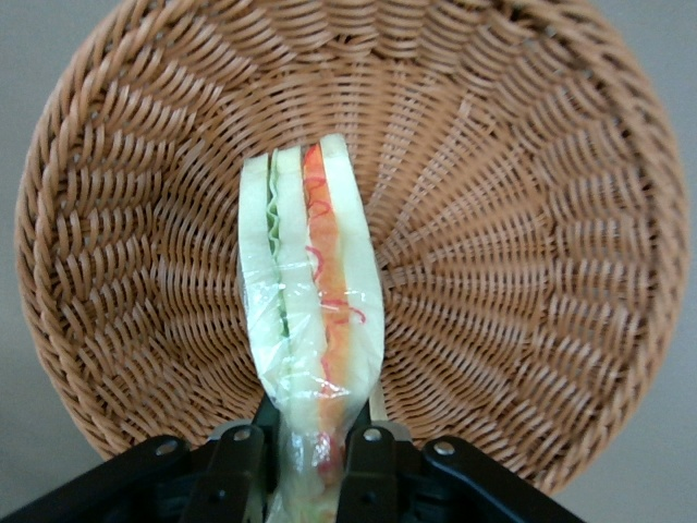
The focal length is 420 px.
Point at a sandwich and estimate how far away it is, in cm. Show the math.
Pixel: (309, 315)
Endpoints: (249, 337), (384, 322)
Apparent span = sqrt((384 - 249)**2 + (337 - 322)**2) = 136 px
Actual span ~ 4.5 cm
Distance from the camera = focal length * actual span / apparent span = 420 * 4.5 / 136 = 13.9 cm
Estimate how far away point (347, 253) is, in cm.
14.8
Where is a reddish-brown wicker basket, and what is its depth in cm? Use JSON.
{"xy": [523, 219], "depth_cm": 22.0}
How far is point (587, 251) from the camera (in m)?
0.210
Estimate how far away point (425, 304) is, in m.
0.231
